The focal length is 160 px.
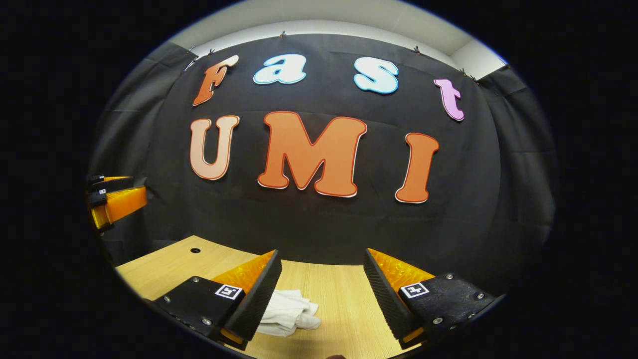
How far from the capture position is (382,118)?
0.503 meters

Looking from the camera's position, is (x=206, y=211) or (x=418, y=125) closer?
(x=418, y=125)

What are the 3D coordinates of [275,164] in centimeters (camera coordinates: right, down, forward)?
(-14.3, -12.7, 57.3)

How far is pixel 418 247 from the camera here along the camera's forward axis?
23.71 inches

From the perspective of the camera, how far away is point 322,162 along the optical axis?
1.816 ft

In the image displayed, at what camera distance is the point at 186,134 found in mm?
611

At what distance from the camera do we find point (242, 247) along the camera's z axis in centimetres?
72.2

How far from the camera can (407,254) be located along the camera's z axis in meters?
0.619

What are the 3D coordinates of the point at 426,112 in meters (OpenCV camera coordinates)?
(0.448, -0.380, 0.472)

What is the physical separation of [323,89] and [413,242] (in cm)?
79.6

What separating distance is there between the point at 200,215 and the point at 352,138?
33.23 inches

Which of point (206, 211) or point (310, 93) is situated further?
point (206, 211)

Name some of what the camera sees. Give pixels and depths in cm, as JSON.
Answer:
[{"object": "trousers", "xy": [289, 311], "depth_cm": 36.2}]

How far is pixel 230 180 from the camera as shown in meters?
0.631

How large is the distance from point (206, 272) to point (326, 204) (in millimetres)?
665

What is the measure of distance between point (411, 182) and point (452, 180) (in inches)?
8.62

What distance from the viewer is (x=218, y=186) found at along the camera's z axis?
65.1 centimetres
